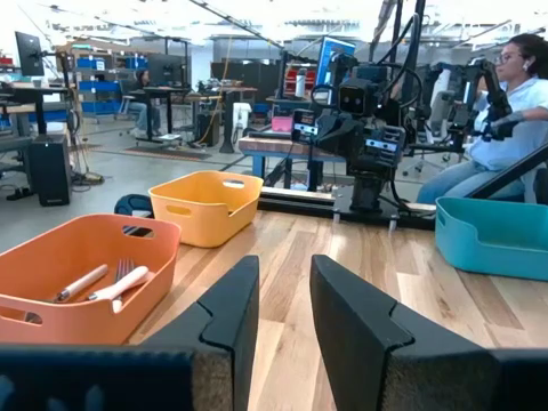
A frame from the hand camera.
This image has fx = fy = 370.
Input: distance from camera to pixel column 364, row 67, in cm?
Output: 62.4 centimetres
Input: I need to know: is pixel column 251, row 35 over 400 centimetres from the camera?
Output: yes
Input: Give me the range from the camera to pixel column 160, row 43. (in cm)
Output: 523.7 centimetres
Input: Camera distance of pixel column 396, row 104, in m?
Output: 0.650 metres
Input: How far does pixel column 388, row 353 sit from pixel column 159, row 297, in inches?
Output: 15.5 inches
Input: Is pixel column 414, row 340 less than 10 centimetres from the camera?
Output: yes
